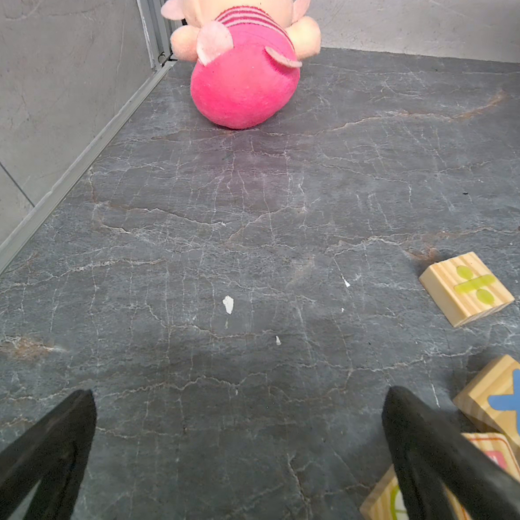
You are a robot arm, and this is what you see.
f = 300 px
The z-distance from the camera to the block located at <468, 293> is 0.156 metres.
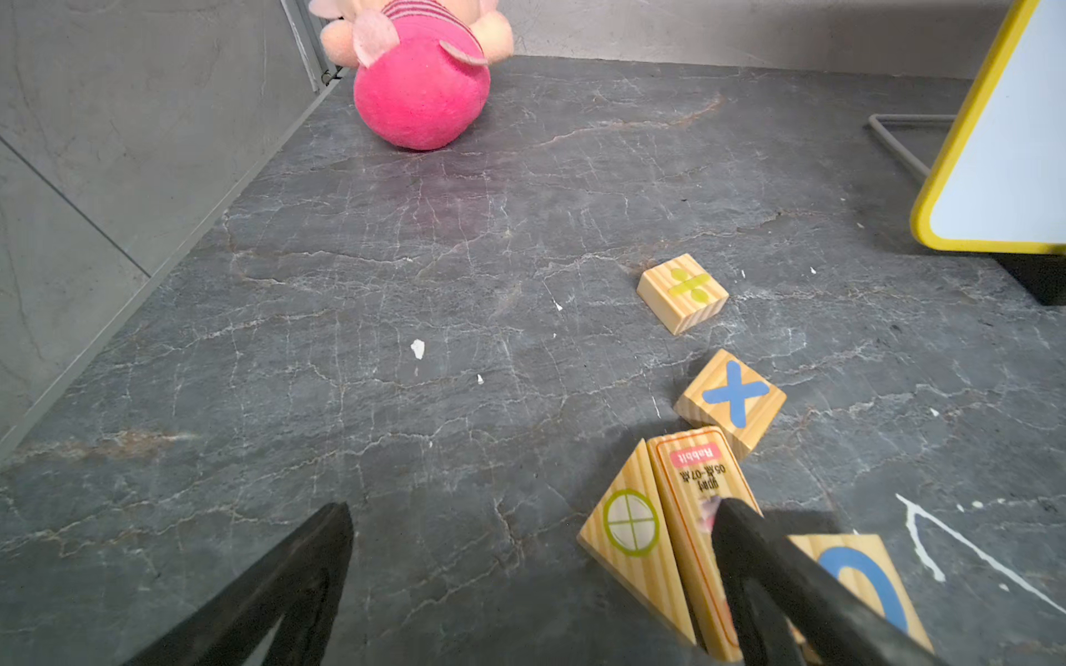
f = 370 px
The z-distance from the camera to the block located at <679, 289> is 0.178 metres.
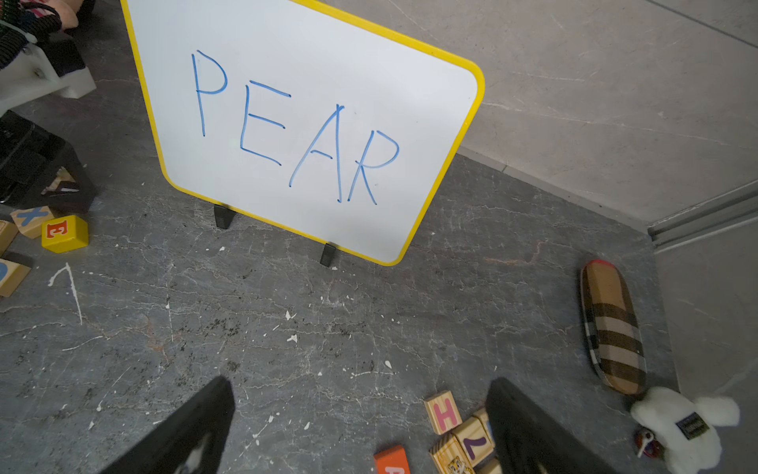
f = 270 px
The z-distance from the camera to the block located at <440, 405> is 0.285 metres.
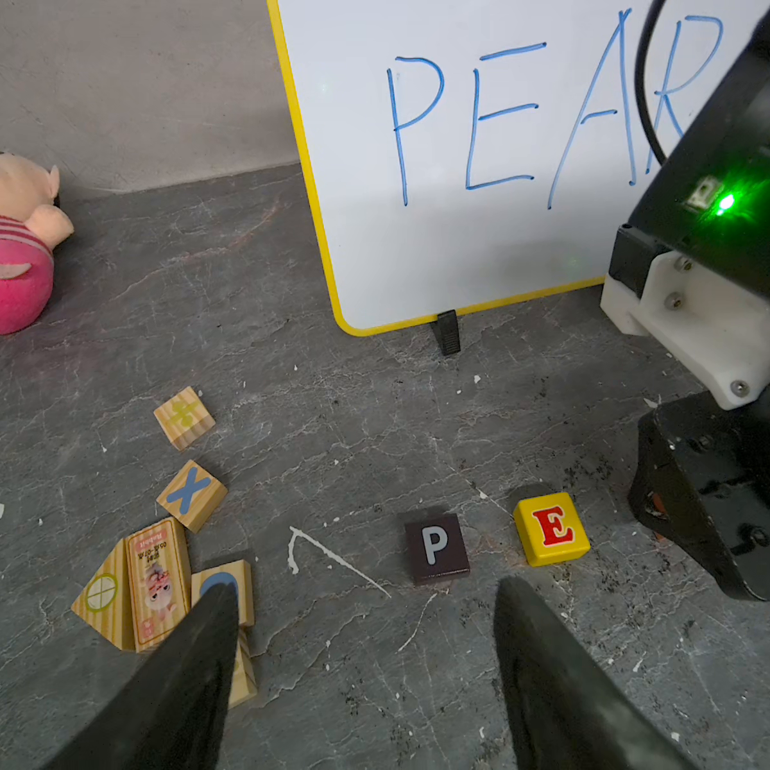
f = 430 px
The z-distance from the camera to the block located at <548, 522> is 0.230 metres.
